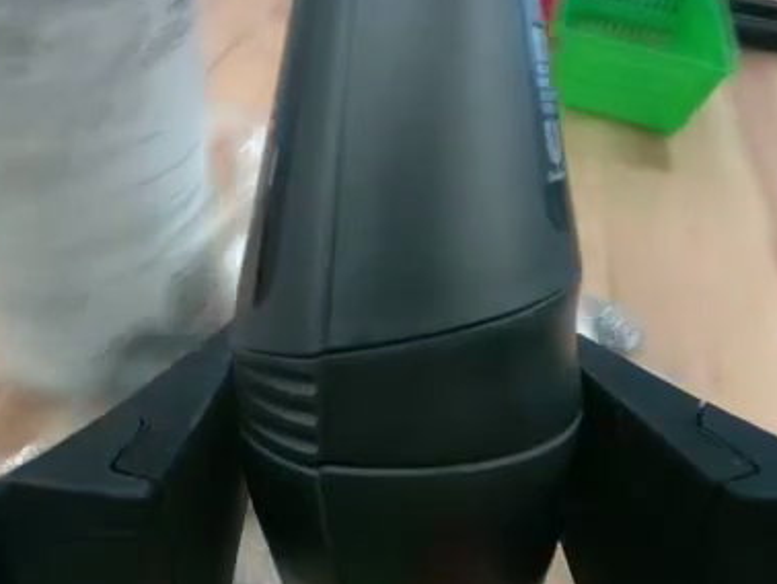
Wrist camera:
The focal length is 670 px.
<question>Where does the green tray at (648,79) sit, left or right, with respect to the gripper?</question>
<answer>Right.</answer>
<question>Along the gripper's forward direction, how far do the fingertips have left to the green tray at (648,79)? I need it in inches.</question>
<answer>13.2 inches.</answer>
